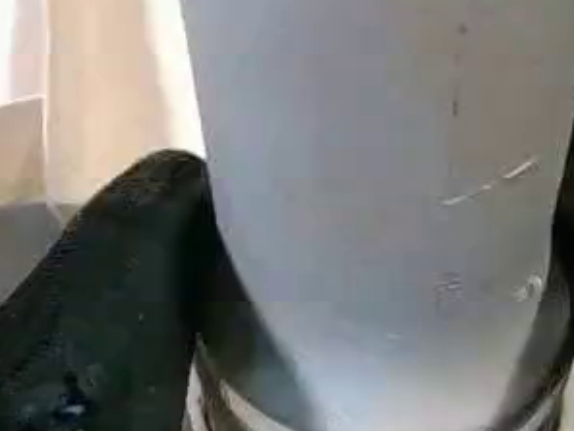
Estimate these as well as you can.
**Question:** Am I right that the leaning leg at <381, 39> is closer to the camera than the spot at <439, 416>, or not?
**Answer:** Yep

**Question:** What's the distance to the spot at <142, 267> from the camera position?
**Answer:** 7.4 cm

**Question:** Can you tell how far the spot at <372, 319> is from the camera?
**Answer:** 7.0 cm

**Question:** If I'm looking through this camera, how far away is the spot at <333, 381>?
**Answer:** 7.5 cm

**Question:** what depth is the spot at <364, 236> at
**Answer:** 6.4 cm

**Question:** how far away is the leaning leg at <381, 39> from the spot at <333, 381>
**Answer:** 3.6 cm

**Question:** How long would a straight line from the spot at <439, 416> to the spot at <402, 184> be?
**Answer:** 2.8 cm

